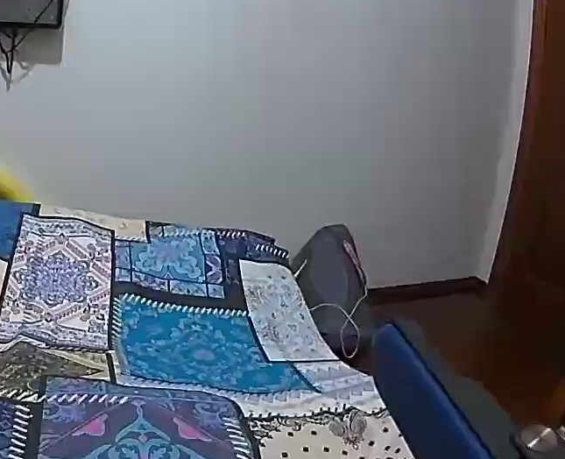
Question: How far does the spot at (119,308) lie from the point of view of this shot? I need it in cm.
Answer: 80.0 centimetres.

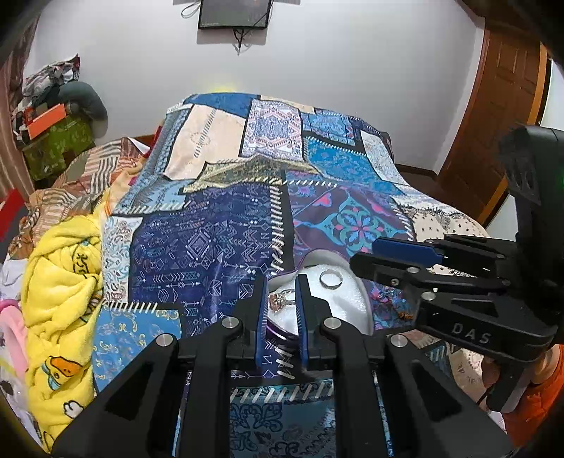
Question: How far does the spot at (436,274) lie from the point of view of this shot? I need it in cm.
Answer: 9.7 centimetres.

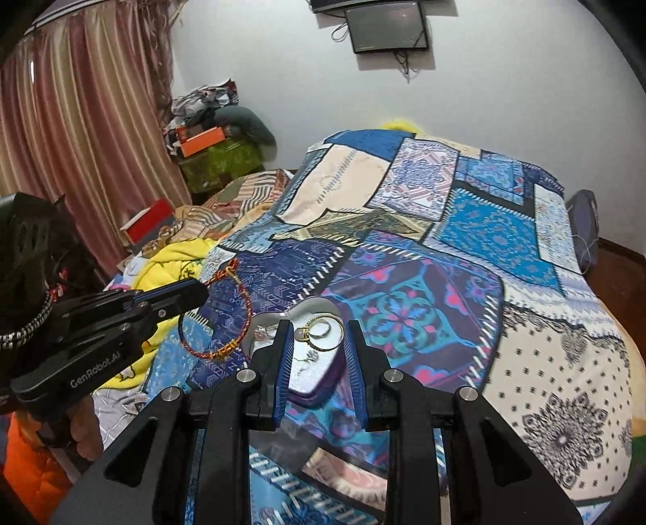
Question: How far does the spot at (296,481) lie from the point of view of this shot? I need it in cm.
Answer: 14.3 centimetres.

